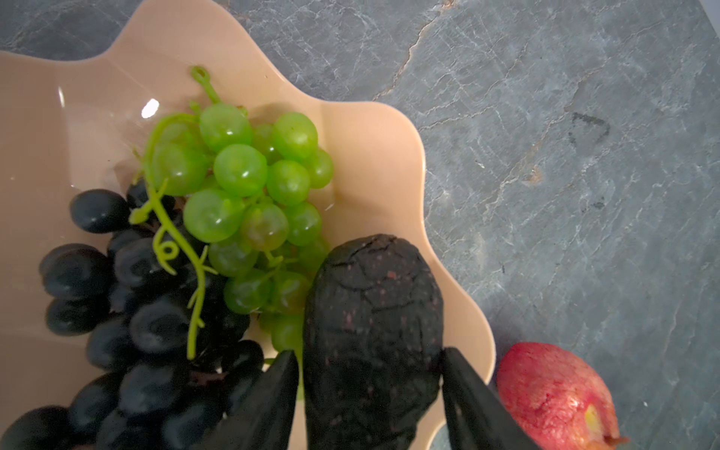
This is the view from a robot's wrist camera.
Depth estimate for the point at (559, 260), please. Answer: 20.1 cm.
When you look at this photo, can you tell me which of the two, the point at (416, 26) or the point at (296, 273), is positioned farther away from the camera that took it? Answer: The point at (416, 26).
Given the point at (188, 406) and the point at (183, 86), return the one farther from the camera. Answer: The point at (183, 86).
